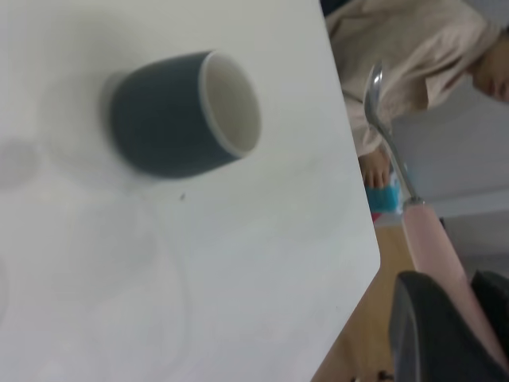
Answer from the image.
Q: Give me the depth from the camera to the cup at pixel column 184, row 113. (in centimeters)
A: 32.8 centimeters
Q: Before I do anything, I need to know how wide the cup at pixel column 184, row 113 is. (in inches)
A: 4.4 inches
